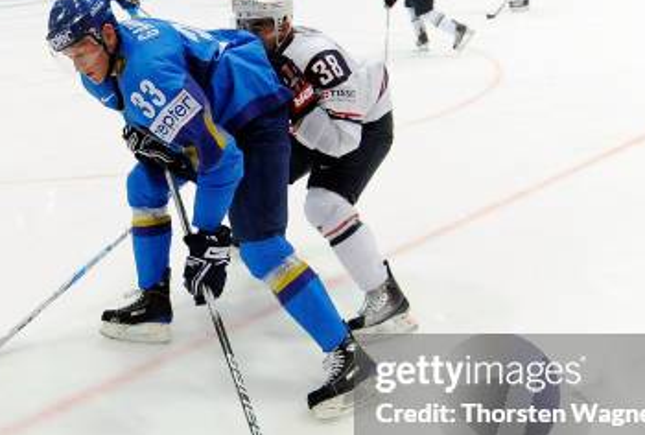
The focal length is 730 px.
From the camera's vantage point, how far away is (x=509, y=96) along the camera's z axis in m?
5.92

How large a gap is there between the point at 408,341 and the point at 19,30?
10.5 m

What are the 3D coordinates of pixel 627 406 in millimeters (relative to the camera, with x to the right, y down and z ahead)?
(907, 568, 2239)

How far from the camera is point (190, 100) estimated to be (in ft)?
6.28

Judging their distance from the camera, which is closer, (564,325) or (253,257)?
(253,257)

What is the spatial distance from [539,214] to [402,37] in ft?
18.4

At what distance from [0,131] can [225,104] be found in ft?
13.2

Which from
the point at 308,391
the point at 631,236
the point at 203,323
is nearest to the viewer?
the point at 308,391

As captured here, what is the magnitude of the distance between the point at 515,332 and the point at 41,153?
354 centimetres

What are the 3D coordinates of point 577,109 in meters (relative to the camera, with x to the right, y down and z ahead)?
(1.81, -0.76, 5.46)

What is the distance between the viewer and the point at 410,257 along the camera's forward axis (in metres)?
3.30

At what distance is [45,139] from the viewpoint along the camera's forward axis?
5232 mm

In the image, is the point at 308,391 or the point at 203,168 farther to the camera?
the point at 308,391

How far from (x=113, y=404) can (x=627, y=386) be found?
163 centimetres

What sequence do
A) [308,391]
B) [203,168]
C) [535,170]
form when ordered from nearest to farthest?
[203,168]
[308,391]
[535,170]

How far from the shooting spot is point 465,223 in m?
3.64

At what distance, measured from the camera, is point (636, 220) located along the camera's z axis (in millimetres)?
3606

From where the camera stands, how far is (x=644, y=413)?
220 centimetres

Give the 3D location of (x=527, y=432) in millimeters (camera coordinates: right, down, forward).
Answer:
(590, 622, 2128)

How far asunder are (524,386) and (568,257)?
103 cm

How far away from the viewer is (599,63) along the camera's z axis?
6837 mm

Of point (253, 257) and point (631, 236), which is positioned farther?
point (631, 236)

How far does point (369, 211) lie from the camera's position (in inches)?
150
